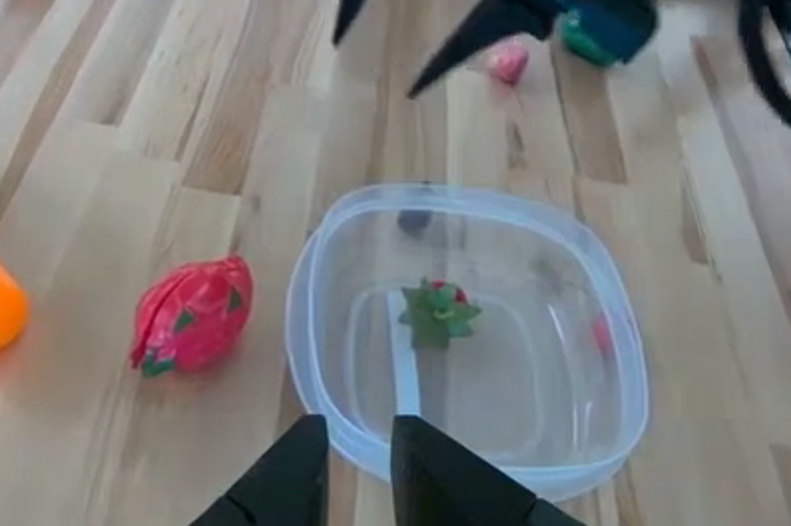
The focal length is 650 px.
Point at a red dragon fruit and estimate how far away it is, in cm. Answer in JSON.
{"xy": [194, 307], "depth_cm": 30.2}
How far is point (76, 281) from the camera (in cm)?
35.4
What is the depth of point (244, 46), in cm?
48.5
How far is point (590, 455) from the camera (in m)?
0.331
